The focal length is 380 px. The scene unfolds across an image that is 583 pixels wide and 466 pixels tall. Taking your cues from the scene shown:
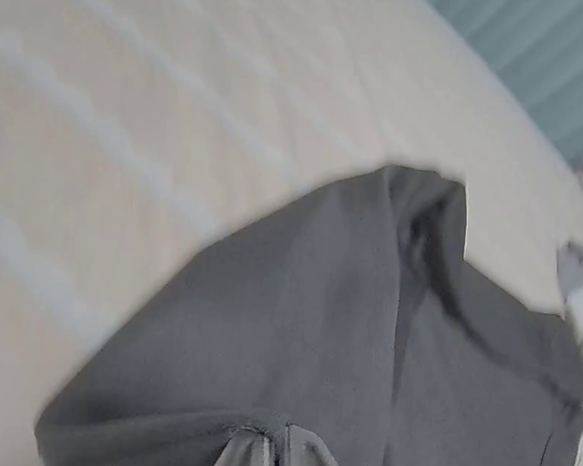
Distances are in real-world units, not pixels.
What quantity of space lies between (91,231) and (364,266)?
0.133 m

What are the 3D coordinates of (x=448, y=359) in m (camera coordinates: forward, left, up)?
(0.248, -0.110, -0.087)

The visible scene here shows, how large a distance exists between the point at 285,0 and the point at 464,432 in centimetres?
43.1

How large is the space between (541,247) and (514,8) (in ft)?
3.792

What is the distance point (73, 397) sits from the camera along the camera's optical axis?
11.3cm

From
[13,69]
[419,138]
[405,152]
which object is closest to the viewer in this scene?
[13,69]

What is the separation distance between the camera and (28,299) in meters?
0.124

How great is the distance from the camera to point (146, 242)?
16.5 centimetres

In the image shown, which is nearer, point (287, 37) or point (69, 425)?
point (69, 425)

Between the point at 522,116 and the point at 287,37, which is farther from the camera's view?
the point at 522,116

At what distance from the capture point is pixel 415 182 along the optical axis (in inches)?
9.30

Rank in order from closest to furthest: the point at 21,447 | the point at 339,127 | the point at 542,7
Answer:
1. the point at 21,447
2. the point at 339,127
3. the point at 542,7

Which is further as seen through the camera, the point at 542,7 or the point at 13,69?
the point at 542,7

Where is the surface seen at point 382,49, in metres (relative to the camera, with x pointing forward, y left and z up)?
(0.478, -0.124, 0.245)

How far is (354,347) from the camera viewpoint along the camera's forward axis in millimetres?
172

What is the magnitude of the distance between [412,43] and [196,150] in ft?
1.786

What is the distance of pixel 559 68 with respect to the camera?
4.050 feet

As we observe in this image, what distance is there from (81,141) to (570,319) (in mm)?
601

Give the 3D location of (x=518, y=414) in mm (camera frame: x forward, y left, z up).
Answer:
(274, -191, -150)

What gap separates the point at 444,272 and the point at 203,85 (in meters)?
0.208

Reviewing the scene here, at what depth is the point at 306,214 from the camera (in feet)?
0.649

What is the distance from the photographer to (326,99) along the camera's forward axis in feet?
1.046

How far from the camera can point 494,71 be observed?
4.420 feet
